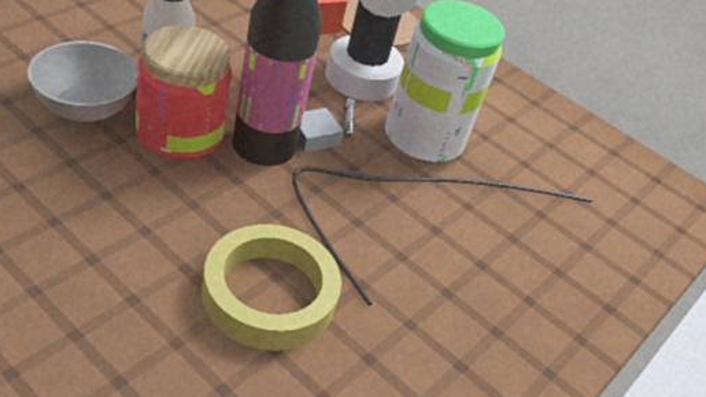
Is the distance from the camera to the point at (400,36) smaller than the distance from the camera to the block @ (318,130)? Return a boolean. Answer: False
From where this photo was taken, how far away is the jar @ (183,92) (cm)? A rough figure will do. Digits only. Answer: 67
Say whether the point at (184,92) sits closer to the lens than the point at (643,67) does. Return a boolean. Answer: True
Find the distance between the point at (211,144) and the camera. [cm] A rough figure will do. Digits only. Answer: 73
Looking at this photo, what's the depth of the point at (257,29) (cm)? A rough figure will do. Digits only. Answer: 66
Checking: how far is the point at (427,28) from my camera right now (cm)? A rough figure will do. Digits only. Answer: 72
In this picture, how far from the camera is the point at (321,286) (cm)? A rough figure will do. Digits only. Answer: 63
